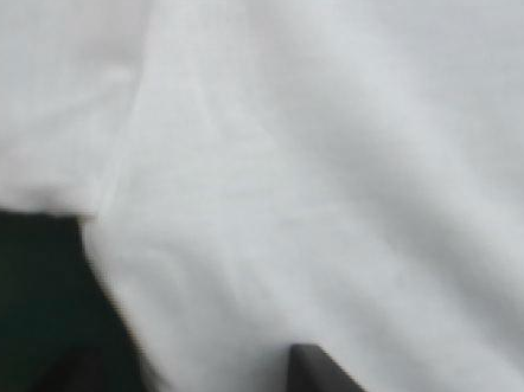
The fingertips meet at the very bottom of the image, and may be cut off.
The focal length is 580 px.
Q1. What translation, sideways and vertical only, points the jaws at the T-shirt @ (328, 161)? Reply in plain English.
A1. The end effector points straight at the T-shirt @ (328, 161) after shifting 27 mm right and 43 mm up.

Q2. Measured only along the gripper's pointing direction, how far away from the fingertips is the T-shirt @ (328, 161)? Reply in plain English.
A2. In the gripper's forward direction, the gap from the tips to the T-shirt @ (328, 161) measures 19 mm.

